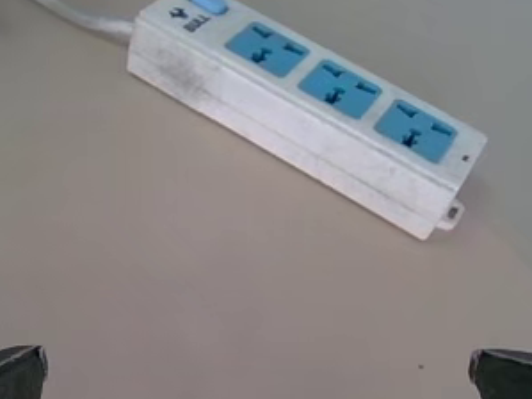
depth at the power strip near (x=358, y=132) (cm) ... 31.5
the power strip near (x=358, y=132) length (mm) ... 168
